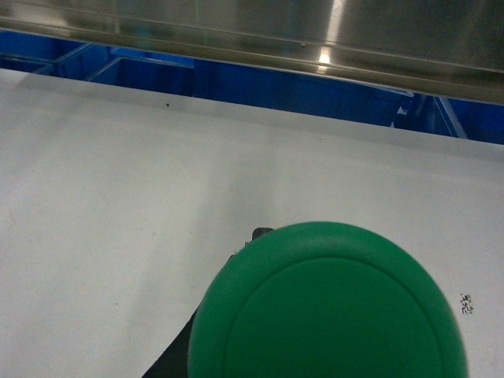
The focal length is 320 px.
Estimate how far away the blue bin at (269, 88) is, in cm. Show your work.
Actual size ≈ 46.1 cm
Edges: (195, 77), (398, 108)
Size in the image = √((398 − 195)² + (108 − 77)²) = 205 px
Depth = focal length × actual size ÷ size in the image = 320 × 46.1 ÷ 205 = 72.0 cm
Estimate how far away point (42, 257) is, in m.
0.28
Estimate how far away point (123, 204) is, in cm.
32.2
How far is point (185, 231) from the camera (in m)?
0.31
